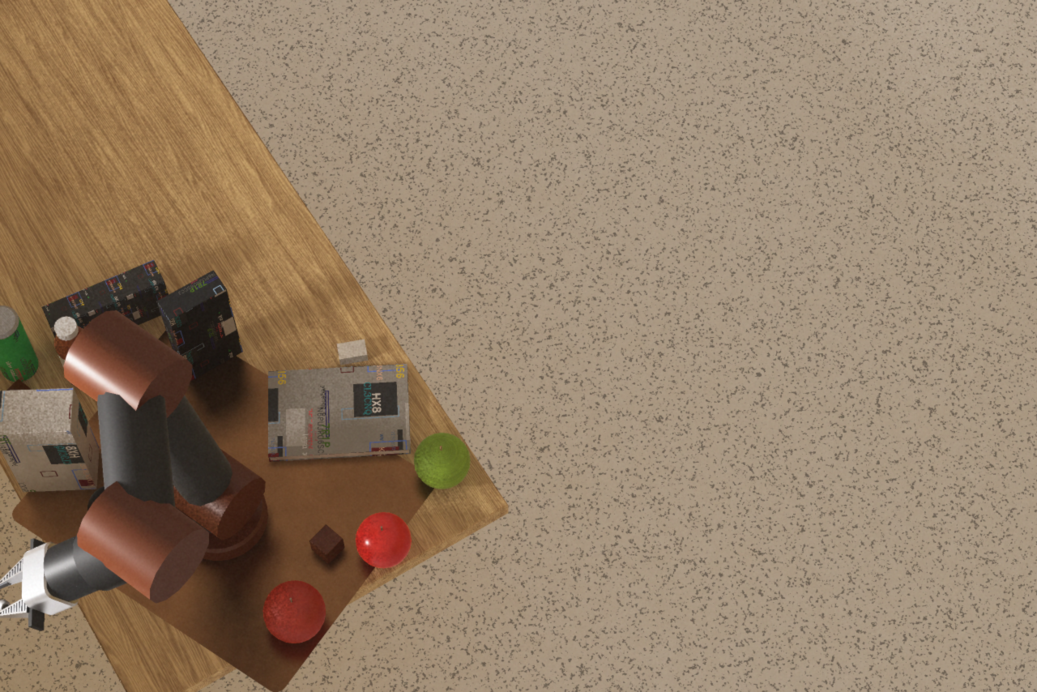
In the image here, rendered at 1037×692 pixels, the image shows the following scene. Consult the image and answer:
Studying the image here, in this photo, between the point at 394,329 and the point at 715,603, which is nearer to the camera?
the point at 715,603

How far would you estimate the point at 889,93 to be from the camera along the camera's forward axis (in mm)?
3839

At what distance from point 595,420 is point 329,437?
32.30 inches

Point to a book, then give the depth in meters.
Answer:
(338, 412), 2.815 meters

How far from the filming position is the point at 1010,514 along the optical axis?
3.430 meters

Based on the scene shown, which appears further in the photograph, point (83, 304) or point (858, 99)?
point (858, 99)

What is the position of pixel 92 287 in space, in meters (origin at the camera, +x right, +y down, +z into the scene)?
(-0.593, -0.082, 2.830)

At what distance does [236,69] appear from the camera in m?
3.871

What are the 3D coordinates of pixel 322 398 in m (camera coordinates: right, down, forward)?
(-0.272, 0.073, 2.825)

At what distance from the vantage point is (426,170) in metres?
3.761

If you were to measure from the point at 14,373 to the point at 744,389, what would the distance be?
4.296ft

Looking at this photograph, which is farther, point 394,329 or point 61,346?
point 394,329

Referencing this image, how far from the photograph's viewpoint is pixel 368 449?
2788 mm

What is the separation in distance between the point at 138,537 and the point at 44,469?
596 mm

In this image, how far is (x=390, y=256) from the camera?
367.4 cm

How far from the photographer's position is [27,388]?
2831 millimetres

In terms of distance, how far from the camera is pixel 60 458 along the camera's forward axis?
268.5 cm

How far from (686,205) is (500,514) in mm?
1117
